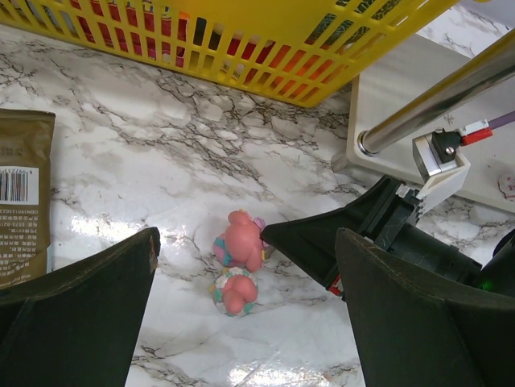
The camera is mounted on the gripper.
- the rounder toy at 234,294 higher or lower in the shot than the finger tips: Lower
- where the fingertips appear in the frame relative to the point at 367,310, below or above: Above
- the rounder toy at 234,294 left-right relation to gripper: Left
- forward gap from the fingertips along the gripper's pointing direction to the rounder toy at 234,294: 2.7 cm
